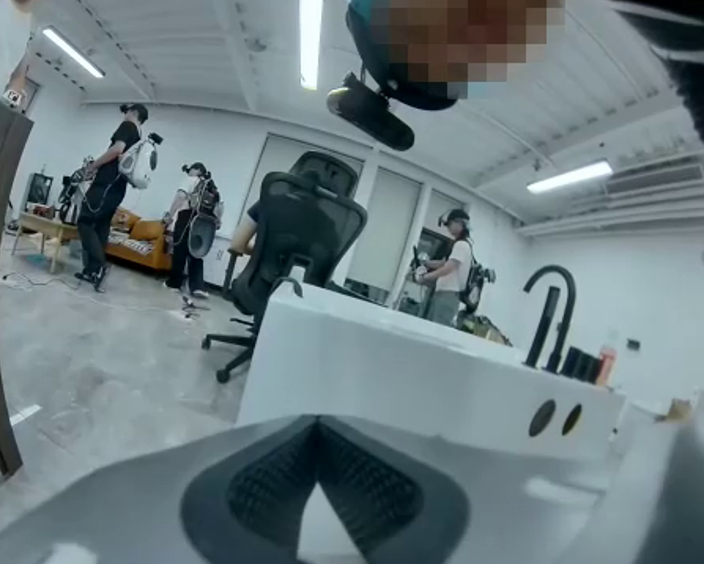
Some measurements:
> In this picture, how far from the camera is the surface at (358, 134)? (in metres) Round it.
The z-distance from the camera to the surface at (358, 134) is 3.2 m.
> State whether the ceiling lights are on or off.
Switched on
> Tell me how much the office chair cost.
Can't tell from the photo
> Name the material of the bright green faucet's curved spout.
The faucet with the curved spout is black rather than bright green, and its material can't be confirmed from the photo.
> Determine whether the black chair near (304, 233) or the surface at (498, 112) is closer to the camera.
Of the two, the black chair near (304, 233) and the surface at (498, 112), the one nearest the camera is the black chair near (304, 233).
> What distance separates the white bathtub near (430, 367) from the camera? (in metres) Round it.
Measured from the camera, the white bathtub near (430, 367) is 0.4 m away.
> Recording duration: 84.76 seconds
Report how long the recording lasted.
The recording lasted 84.76 seconds.
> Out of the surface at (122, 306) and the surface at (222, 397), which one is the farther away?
As for the surface at (122, 306) and the surface at (222, 397), the farther away is the surface at (122, 306).
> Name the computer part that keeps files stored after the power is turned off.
The storage drive
